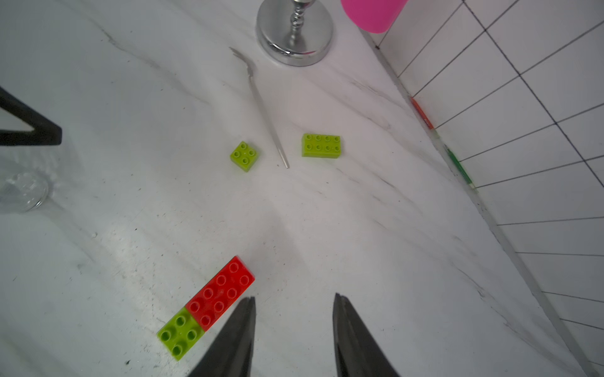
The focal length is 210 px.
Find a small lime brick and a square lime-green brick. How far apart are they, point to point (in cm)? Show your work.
Small lime brick: pixel (244, 156), depth ≈ 32.5 cm
Square lime-green brick: pixel (181, 333), depth ≈ 20.0 cm
Difference in the image plane ≈ 17.7 cm
Depth difference = 32.5 - 20.0 = 12.5 cm
Total distance = √(difference in the image plane² + depth difference²) = √(17.7² + 12.5²) = 21.7 cm
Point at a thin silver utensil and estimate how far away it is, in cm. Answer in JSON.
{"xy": [237, 54], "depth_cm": 38.2}
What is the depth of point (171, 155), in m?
0.327
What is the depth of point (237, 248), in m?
0.312
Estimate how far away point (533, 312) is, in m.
0.363
